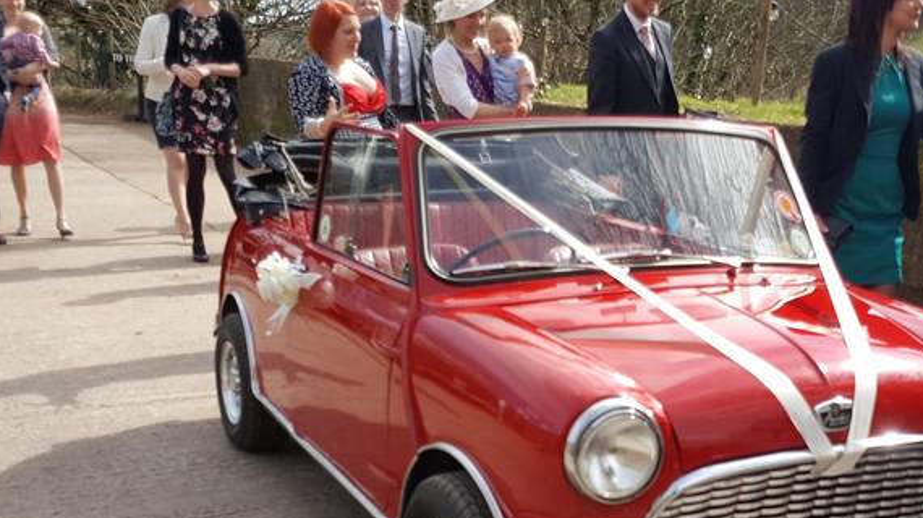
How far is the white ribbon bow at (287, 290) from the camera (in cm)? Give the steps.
Edges: (319, 273), (270, 330)
Real span ≈ 26.9 cm
Span in pixels = √((319 - 270)² + (330 - 273)²) = 75 px
Focal length ≈ 1360 px
Distance = focal length × real span / span in pixels = 1360 × 26.9 / 75 = 487.8 cm
